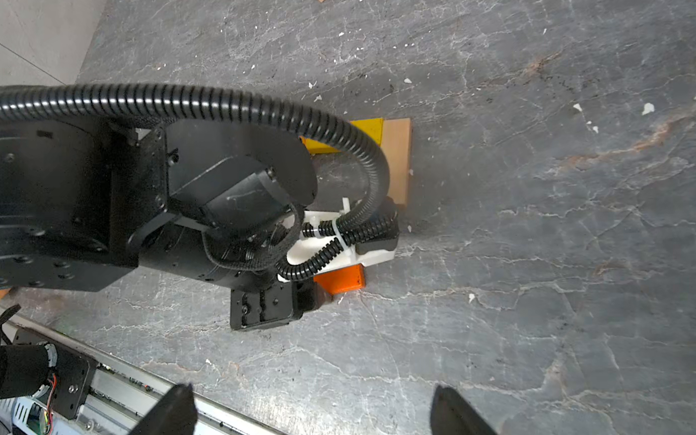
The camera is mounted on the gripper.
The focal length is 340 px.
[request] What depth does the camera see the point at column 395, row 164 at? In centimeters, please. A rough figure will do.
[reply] It's 35 centimeters away.
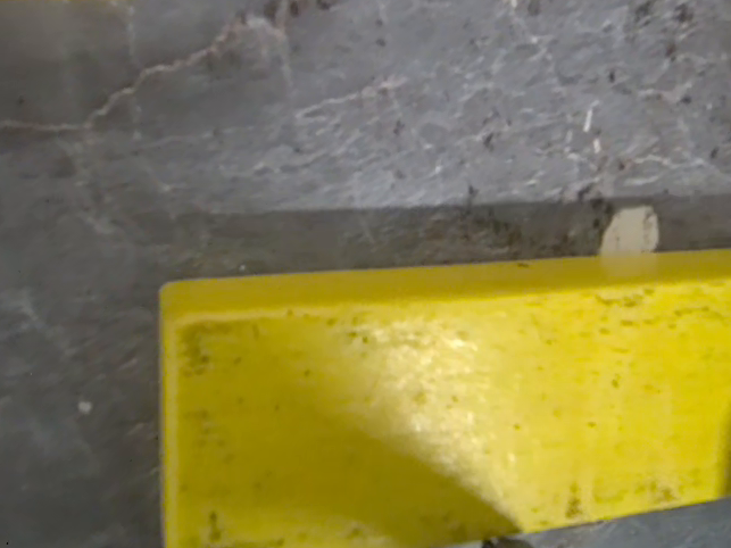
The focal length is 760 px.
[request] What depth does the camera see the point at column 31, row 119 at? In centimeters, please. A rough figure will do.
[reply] It's 8 centimeters away.
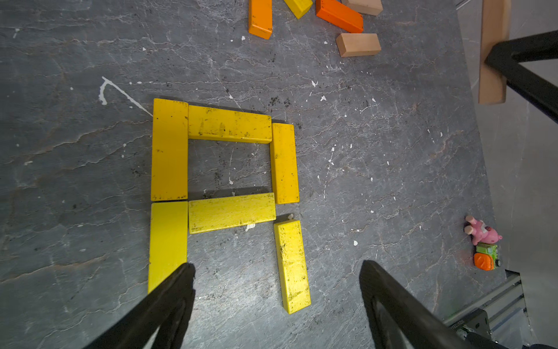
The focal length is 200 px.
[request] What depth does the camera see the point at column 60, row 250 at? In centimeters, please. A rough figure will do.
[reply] It's 15 centimeters away.
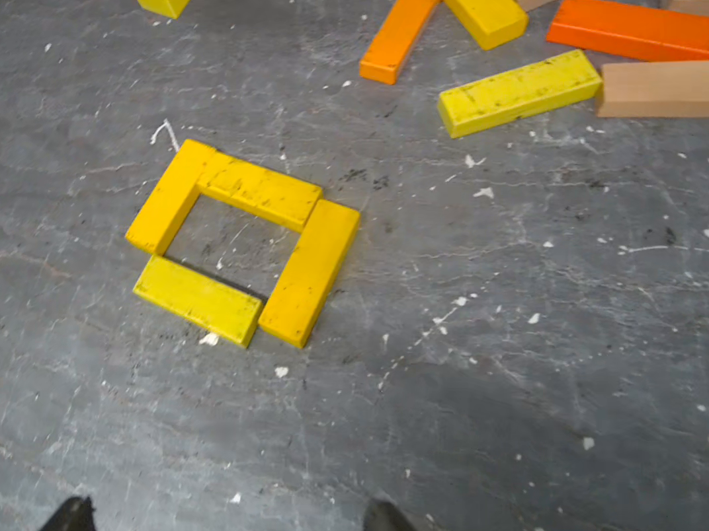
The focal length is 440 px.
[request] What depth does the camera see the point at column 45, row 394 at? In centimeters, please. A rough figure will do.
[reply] It's 26 centimeters away.
